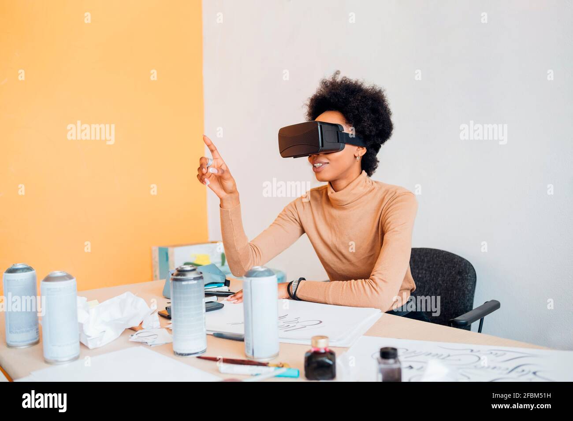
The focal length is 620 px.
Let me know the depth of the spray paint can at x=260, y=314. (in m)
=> around 1.11 m
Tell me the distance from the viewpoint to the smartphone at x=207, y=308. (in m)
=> around 1.46 m
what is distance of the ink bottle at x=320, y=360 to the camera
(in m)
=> around 1.03 m
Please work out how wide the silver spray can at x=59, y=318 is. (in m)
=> around 0.06 m
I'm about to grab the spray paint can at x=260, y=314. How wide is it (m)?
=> around 0.06 m
